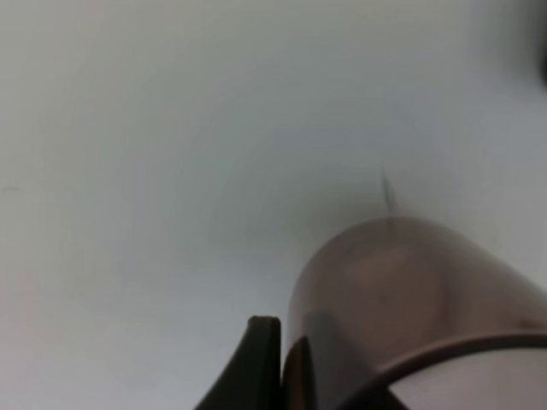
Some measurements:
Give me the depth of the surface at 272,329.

around 4.3 in

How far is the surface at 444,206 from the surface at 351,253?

around 1.2 in

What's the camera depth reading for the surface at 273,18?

around 5.8 in

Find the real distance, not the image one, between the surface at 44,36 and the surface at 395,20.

around 4.0 in

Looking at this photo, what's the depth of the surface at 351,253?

around 6.3 in

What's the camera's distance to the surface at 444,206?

around 6.1 in

